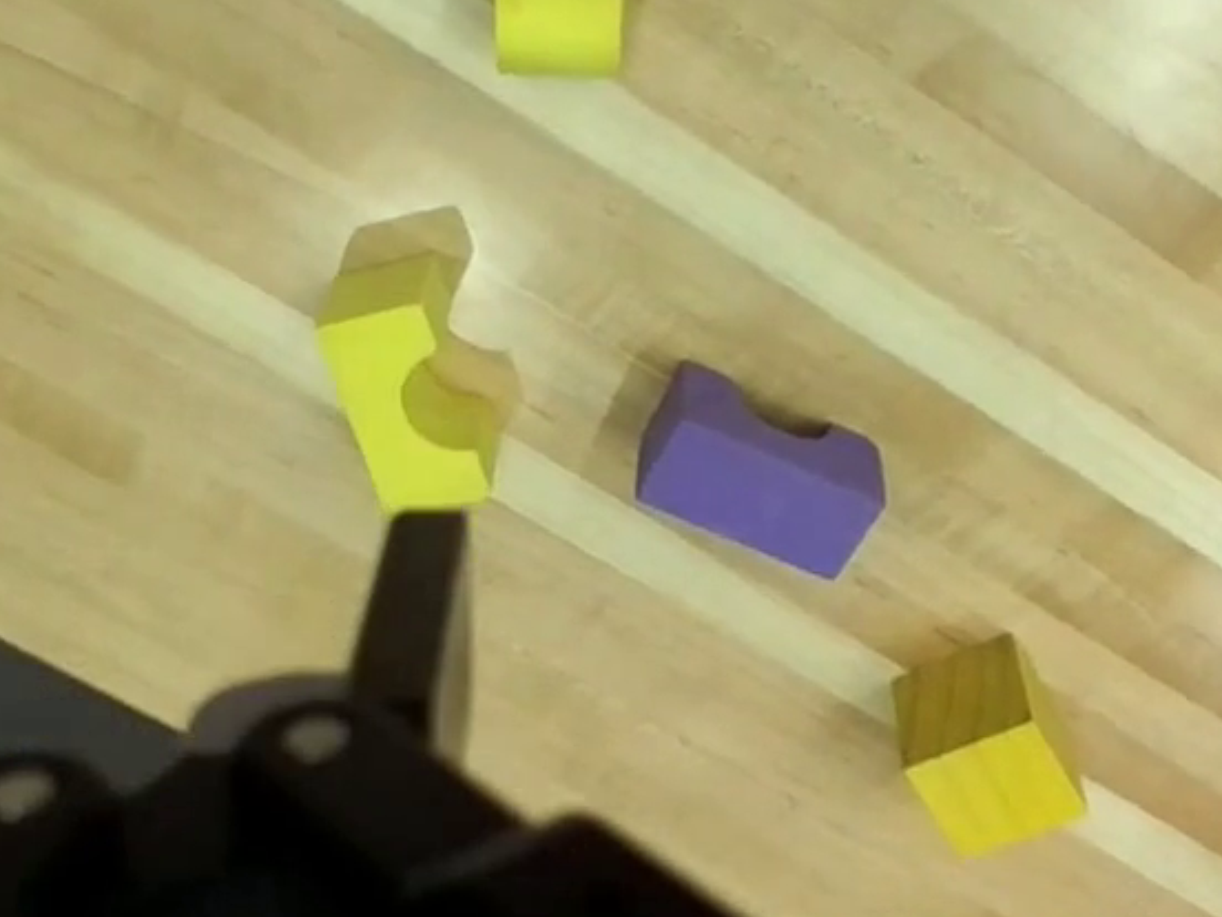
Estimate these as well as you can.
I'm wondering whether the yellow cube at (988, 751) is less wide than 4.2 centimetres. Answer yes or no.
No
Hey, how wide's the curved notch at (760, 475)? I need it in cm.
Roughly 4 centimetres.
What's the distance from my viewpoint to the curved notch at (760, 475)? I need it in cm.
Maybe 53 centimetres.
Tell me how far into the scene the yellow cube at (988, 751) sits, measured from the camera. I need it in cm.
The camera is 58 centimetres from the yellow cube at (988, 751).
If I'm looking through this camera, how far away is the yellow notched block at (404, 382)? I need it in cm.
Roughly 53 centimetres.
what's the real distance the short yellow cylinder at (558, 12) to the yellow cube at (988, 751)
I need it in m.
roughly 0.30 metres
